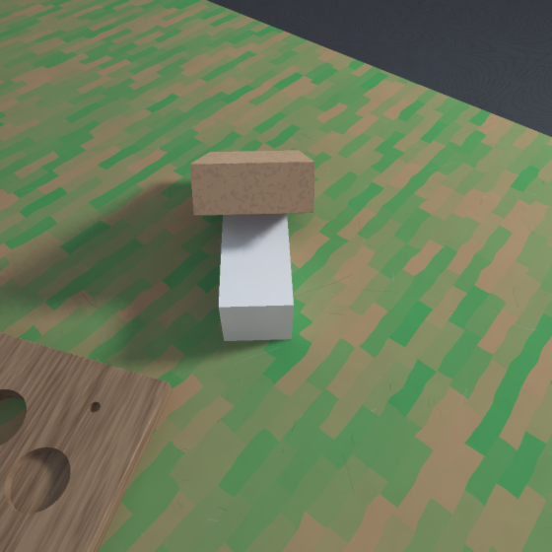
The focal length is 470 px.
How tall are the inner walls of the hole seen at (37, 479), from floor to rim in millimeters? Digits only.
7
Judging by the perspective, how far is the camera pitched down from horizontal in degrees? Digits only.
52
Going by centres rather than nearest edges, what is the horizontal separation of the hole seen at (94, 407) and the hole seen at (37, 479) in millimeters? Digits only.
44
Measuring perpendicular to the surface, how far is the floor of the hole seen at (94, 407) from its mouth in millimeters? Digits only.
3
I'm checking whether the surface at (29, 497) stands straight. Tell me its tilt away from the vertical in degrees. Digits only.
90
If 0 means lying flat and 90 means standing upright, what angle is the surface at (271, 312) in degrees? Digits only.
90
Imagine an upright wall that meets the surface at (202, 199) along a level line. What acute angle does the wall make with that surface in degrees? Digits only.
34
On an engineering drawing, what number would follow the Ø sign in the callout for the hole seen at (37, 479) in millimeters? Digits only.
33
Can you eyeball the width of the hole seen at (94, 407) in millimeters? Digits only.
6
